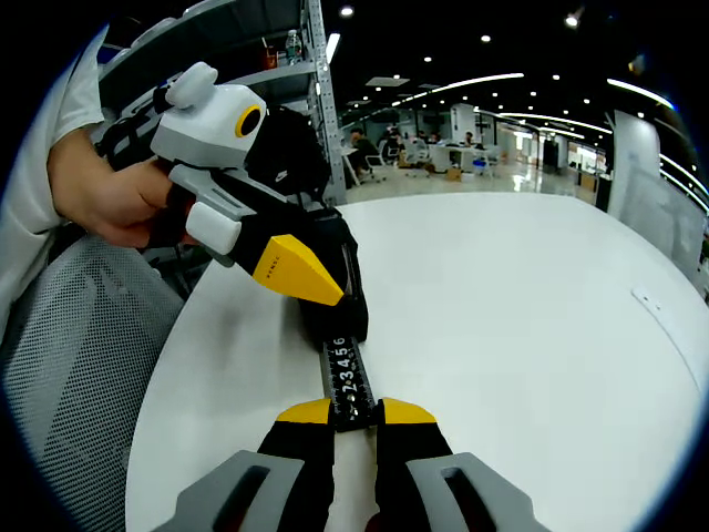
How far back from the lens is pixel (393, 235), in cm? Close to 35.4 centimetres.
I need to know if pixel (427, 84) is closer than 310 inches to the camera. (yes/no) yes
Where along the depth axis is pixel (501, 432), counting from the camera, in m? Around 0.099 metres.
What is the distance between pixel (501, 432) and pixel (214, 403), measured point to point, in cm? It comes to 20.0 centimetres.
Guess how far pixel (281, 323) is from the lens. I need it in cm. 21.4 centimetres or so.
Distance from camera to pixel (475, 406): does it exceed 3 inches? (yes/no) yes
